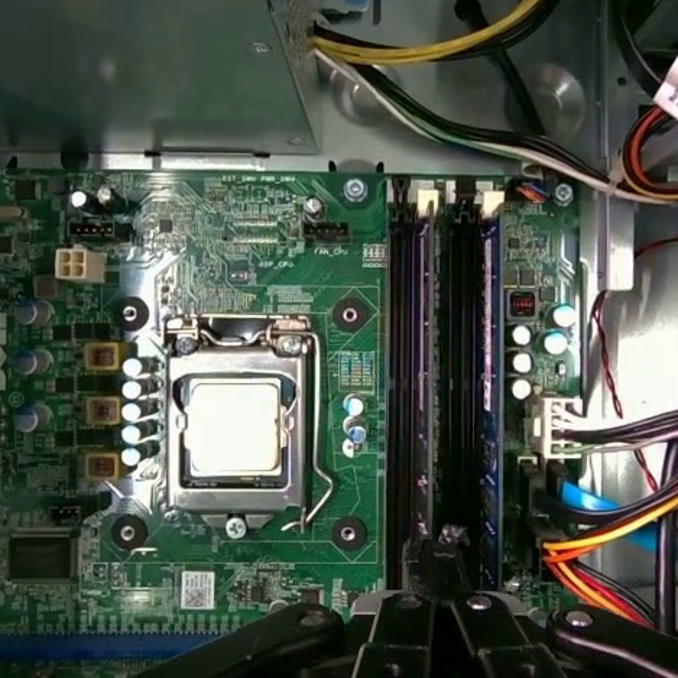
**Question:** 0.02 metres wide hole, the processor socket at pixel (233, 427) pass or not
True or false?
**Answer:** false

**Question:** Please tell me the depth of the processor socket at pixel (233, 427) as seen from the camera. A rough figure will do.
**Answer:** 19 centimetres

